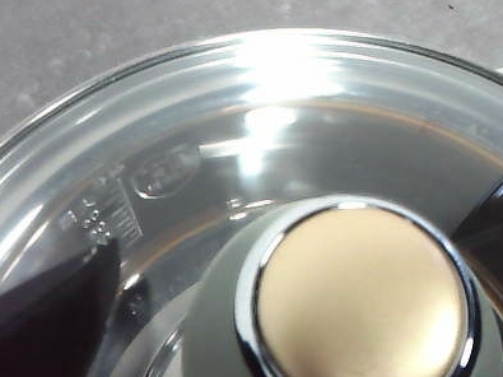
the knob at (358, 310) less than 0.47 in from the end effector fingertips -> no
